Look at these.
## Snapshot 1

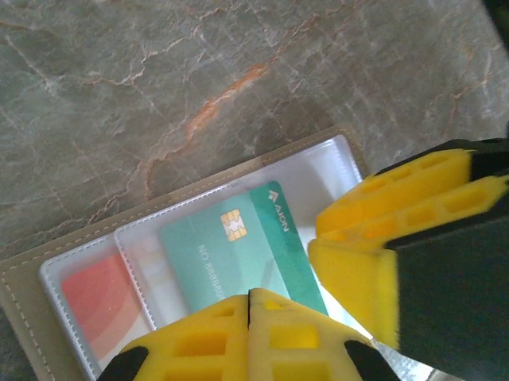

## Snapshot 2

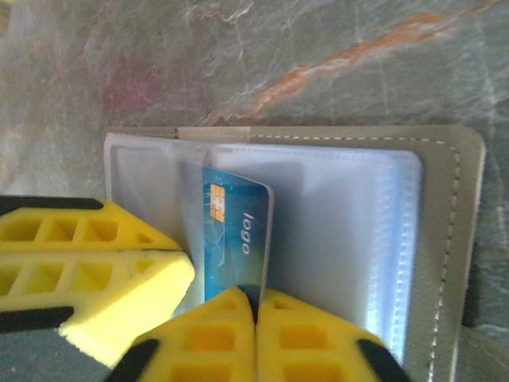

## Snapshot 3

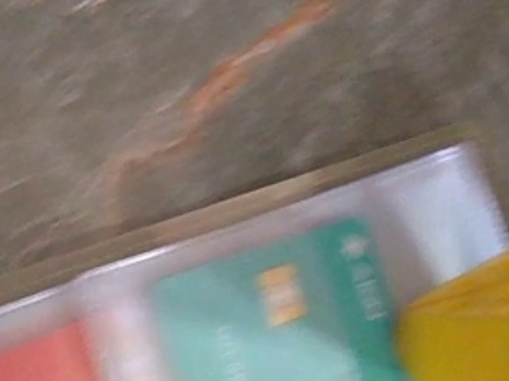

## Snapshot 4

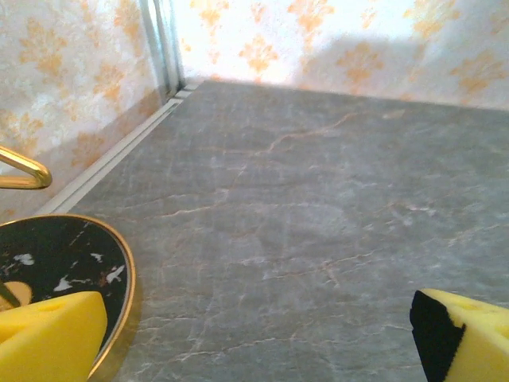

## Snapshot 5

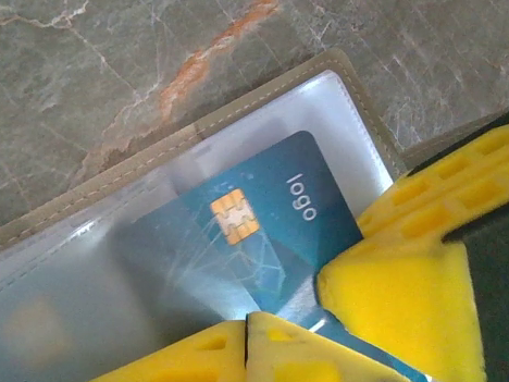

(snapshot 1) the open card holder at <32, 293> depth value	0.10 m
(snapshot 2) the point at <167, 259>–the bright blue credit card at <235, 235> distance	0.03 m
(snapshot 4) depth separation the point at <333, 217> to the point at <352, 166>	0.05 m
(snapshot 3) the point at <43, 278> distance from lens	0.13 m
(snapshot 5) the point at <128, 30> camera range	0.10 m
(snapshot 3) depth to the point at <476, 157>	0.20 m
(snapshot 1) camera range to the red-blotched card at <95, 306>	0.10 m
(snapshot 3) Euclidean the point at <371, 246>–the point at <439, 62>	0.07 m
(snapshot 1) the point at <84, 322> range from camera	0.10 m
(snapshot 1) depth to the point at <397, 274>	0.08 m
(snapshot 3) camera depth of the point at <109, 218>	0.14 m
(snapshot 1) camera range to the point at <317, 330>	0.07 m
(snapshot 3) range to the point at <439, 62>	0.20 m
